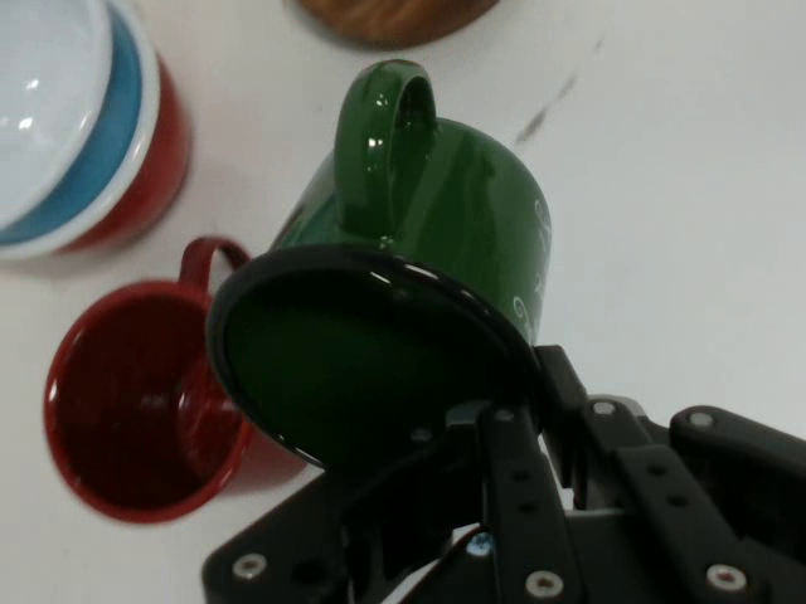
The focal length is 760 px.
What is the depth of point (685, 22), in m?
0.36
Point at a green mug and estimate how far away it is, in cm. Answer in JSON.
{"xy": [404, 251], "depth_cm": 16.2}
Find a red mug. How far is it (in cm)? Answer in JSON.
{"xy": [139, 417], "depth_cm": 37.3}
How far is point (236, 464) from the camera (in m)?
0.30
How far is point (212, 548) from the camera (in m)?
0.38
